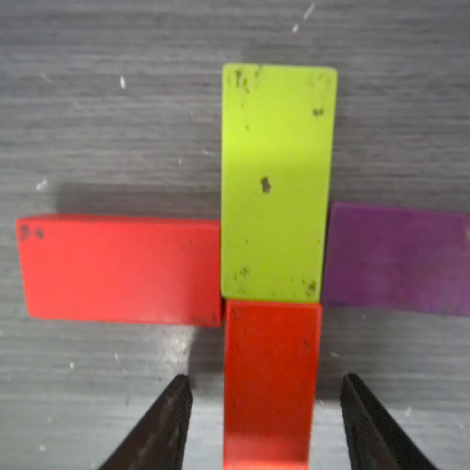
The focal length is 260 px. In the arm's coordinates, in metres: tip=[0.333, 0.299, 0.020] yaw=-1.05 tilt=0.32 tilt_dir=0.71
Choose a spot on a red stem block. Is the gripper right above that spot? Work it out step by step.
Red stem block: at (272, 338)
Where the gripper would land: (272, 387)
Offset right in the picture ~ 0.001 m
Offset up in the picture ~ 0.026 m
Picture right, in the arm's axes = (cos(yaw), sin(yaw)) = (cos(-1.05), sin(-1.05)) = (0.498, -0.867)
Picture up, in the arm's axes = (-sin(yaw), cos(yaw)) = (0.867, 0.498)
Move = offset right * picture right + offset up * picture up = 0.001 * (0.498, -0.867) + 0.026 * (0.867, 0.498) = (0.023, 0.012) m
Target = tip + move = (0.333, 0.299) + (0.023, 0.012) = (0.356, 0.311) m
Length of the move = sqrt(0.023**2 + 0.012**2) = 0.026 m
Lined up (within 0.02 m)? 0.026 >= 0.02, so no
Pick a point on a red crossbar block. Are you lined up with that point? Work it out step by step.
Red crossbar block: at (120, 271)
Where the gripper would land: (272, 387)
Offset right in the picture ~ -0.043 m
Offset up in the picture ~ 0.043 m
Picture right, in the arm's axes = (cos(yaw), sin(yaw)) = (cos(-1.05), sin(-1.05)) = (0.498, -0.867)
Picture up, in the arm's axes = (-sin(yaw), cos(yaw)) = (0.867, 0.498)
Move = offset right * picture right + offset up * picture up = -0.043 * (0.498, -0.867) + 0.043 * (0.867, 0.498) = (0.016, 0.059) m
Target = tip + move = (0.333, 0.299) + (0.016, 0.059) = (0.349, 0.358) m
Length of the move = sqrt(0.016**2 + 0.059**2) = 0.061 m
Lined up (within 0.02 m)? 0.061 >= 0.02, so no
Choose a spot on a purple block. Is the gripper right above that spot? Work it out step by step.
Purple block: at (426, 261)
Where the gripper would land: (272, 387)
Offset right in the picture ~ 0.044 m
Offset up in the picture ~ 0.047 m
Picture right, in the arm's axes = (cos(yaw), sin(yaw)) = (cos(-1.05), sin(-1.05)) = (0.498, -0.867)
Picture up, in the arm's axes = (-sin(yaw), cos(yaw)) = (0.867, 0.498)
Move = offset right * picture right + offset up * picture up = 0.044 * (0.498, -0.867) + 0.047 * (0.867, 0.498) = (0.063, -0.015) m
Target = tip + move = (0.333, 0.299) + (0.063, -0.015) = (0.396, 0.284) m
Length of the move = sqrt(0.063**2 + (-0.015)**2) = 0.065 m
Lined up (within 0.02 m)? 0.065 >= 0.02, so no
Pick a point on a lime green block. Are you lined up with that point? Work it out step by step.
Lime green block: at (277, 179)
Where the gripper would land: (272, 387)
Offset right in the picture ~ 0.002 m
Offset up in the picture ~ 0.068 m
Picture right, in the arm's axes = (cos(yaw), sin(yaw)) = (cos(-1.05), sin(-1.05)) = (0.498, -0.867)
Picture up, in the arm's axes = (-sin(yaw), cos(yaw)) = (0.867, 0.498)
Move = offset right * picture right + offset up * picture up = 0.002 * (0.498, -0.867) + 0.068 * (0.867, 0.498) = (0.060, 0.032) m
Target = tip + move = (0.333, 0.299) + (0.060, 0.032) = (0.393, 0.331) m
Length of the move = sqrt(0.060**2 + 0.032**2) = 0.068 m
Lined up (within 0.02 m)? 0.068 >= 0.02, so no
